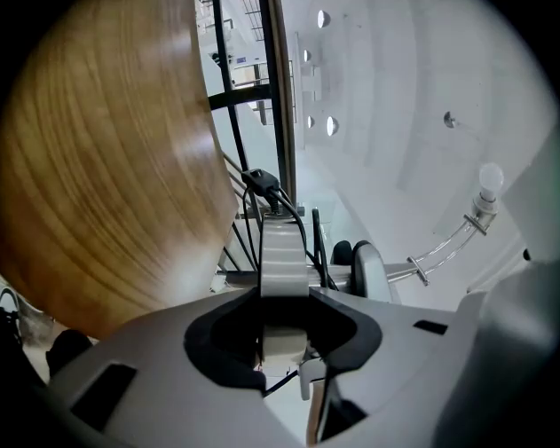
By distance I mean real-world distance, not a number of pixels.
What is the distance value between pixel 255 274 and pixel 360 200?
2.452m

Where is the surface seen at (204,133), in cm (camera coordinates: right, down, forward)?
(-24.3, -29.1, 34.9)

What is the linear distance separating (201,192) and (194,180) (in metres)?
0.043

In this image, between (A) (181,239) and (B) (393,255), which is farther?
(B) (393,255)

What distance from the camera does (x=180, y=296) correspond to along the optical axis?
9.31 inches

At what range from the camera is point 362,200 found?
251.0 centimetres

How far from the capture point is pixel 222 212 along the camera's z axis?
48.4 centimetres

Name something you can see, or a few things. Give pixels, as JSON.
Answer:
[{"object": "tabletop", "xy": [104, 156]}, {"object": "bulb", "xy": [488, 180]}]

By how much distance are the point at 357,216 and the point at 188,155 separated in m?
2.615

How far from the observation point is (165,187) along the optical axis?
223mm

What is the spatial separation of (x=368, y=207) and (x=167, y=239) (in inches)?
114.32

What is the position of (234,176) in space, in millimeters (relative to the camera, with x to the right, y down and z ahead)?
(-821, -855, 2287)

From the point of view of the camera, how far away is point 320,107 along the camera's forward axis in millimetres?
4341

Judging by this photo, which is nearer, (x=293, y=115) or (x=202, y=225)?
(x=202, y=225)

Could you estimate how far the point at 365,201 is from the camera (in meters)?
2.460

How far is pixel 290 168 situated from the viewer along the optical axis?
0.597 meters

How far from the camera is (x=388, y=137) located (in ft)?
7.915

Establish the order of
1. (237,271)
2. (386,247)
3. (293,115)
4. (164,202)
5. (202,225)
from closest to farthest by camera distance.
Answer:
(164,202), (202,225), (293,115), (237,271), (386,247)
